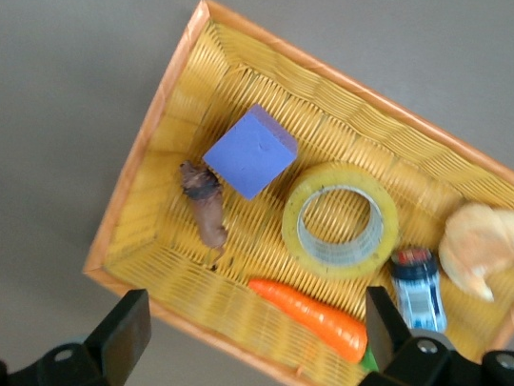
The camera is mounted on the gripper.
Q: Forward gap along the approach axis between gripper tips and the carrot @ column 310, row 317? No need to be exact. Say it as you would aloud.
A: twenty-two centimetres
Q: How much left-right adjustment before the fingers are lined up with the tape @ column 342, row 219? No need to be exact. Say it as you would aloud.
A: right: eight centimetres
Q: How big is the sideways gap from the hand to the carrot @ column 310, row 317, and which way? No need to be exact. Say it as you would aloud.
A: right: four centimetres
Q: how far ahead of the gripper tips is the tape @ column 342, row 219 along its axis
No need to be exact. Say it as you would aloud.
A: twenty-three centimetres
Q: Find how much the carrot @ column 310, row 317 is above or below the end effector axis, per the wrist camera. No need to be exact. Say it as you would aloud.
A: down: fourteen centimetres
